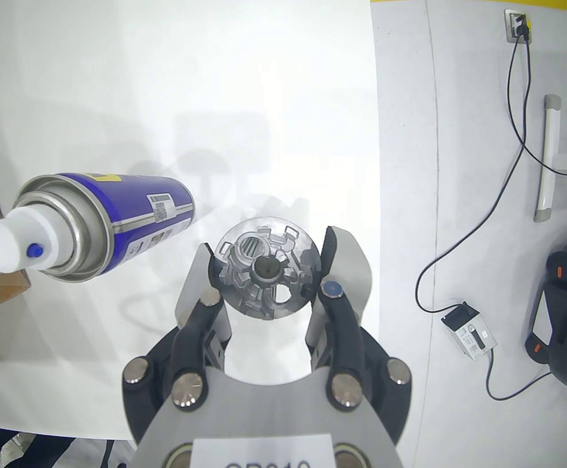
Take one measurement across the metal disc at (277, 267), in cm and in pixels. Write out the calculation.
Physical size ~ 5.2 cm
Edge pixels: (216, 272), (320, 264)
Apparent size = sqrt((320 - 216)**2 + (272 - 264)**2) = 104 px
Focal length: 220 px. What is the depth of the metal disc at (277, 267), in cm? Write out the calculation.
Distance from the camera = focal length * physical size / apparent size = 220 * 5.2 / 104 = 11.0 cm
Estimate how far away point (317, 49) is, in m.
0.138
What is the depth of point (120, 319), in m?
0.204
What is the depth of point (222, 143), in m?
0.157
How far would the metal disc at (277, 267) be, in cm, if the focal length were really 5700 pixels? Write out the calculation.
Distance from the camera = focal length * physical size / apparent size = 5700 * 5.2 / 104 = 285.0 cm
